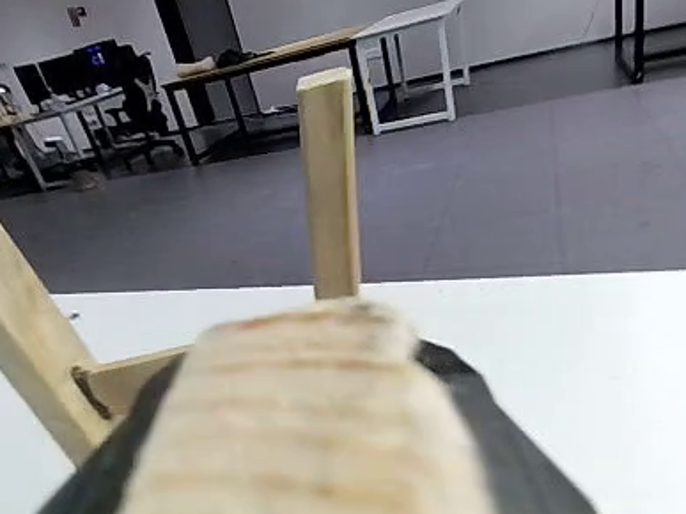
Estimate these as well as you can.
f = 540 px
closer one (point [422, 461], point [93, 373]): Point [422, 461]
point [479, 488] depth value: 0.062 m
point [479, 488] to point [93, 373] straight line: 0.218 m
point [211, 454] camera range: 0.065 m
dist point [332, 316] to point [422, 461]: 0.026 m
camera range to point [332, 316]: 0.080 m
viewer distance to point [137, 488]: 0.063 m
